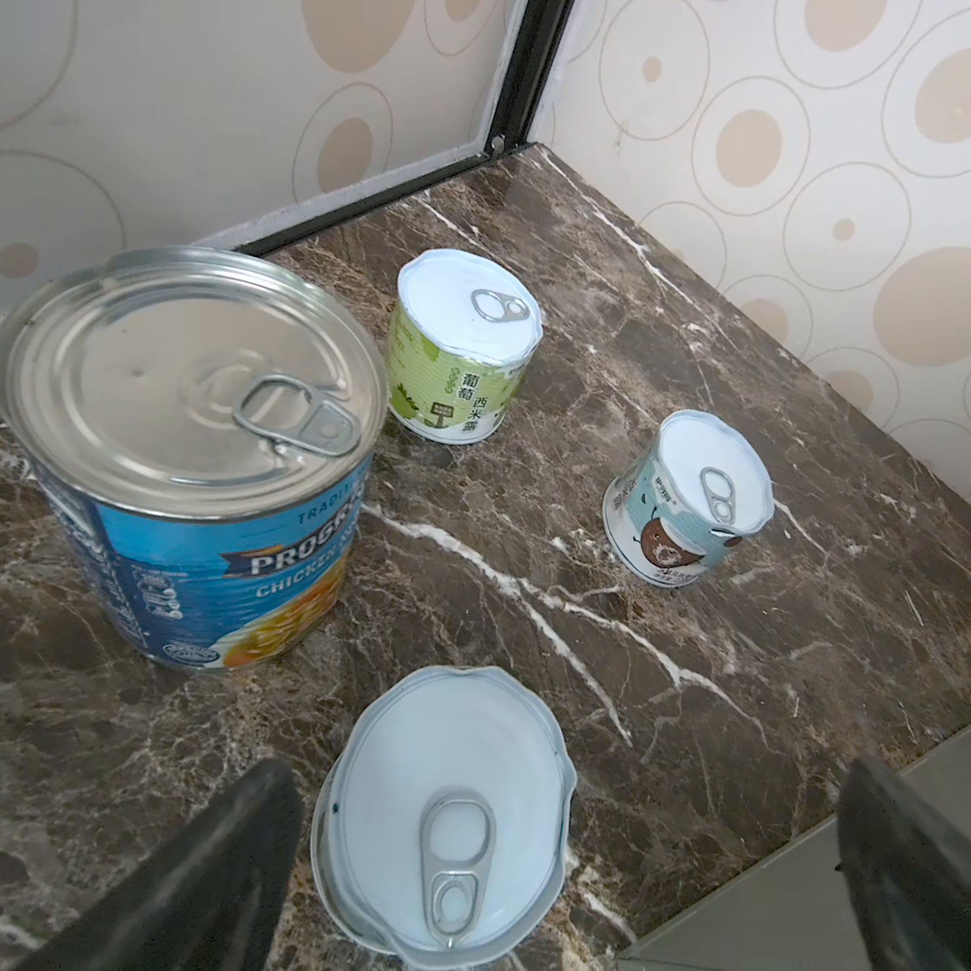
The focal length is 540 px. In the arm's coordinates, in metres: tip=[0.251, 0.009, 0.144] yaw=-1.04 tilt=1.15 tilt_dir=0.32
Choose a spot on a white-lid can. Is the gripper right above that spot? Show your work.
White-lid can: pixel (444, 800)
Where the gripper would land: (434, 847)
Error right in the picture ≈ 0.002 m
Error up in the picture ≈ 0.011 m
Picture right, in the arm's axes = (cos(yaw), sin(yaw)) = (cos(-1.04), sin(-1.04)) = (0.506, -0.862)
Picture up, in the arm's axes = (-sin(yaw), cos(yaw)) = (0.862, 0.506)
Move = error right × picture right + error up × picture up = 0.002 × (0.506, -0.862) + 0.011 × (0.862, 0.506) = (0.010, 0.004) m
Goal = tip + move = (0.251, 0.009) + (0.010, 0.004) = (0.261, 0.013) m
Length of the move = √(0.010² + 0.004²) = 0.011 m
Lined up (within 0.02 m)? 0.011 < 0.02, so yes
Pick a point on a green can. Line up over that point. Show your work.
Green can: pixel (466, 332)
Where the gripper would land: (434, 847)
Error right in the picture ≈ -0.012 m, after correcting for the viewing angle (in raw pixels, the point is right of the landing spot)
Error up in the picture ≈ 0.198 m
Picture right, in the arm's axes = (cos(yaw), sin(yaw)) = (cos(-1.04), sin(-1.04)) = (0.506, -0.862)
Picture up, in the arm's axes = (-sin(yaw), cos(yaw)) = (0.862, 0.506)
Move = error right × picture right + error up × picture up = -0.012 × (0.506, -0.862) + 0.198 × (0.862, 0.506) = (0.165, 0.111) m
Goal = tip + move = (0.251, 0.009) + (0.165, 0.111) = (0.416, 0.120) m
Length of the move = √(0.165² + 0.111²) = 0.199 m
Already lined up (within 0.02 m)? 0.199 ≥ 0.02, so no
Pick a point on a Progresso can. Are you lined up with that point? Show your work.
Progresso can: pixel (190, 392)
Where the gripper would land: (434, 847)
Error right in the picture ≈ -0.088 m
Error up in the picture ≈ 0.087 m
Picture right, in the arm's axes = (cos(yaw), sin(yaw)) = (cos(-1.04), sin(-1.04)) = (0.506, -0.862)
Picture up, in the arm's axes = (-sin(yaw), cos(yaw)) = (0.862, 0.506)
Move = error right × picture right + error up × picture up = -0.088 × (0.506, -0.862) + 0.087 × (0.862, 0.506) = (0.030, 0.120) m
Goal = tip + move = (0.251, 0.009) + (0.030, 0.120) = (0.281, 0.129) m
Length of the move = √(0.030² + 0.120²) = 0.124 m
Lined up (within 0.02 m)? 0.124 ≥ 0.02, so no
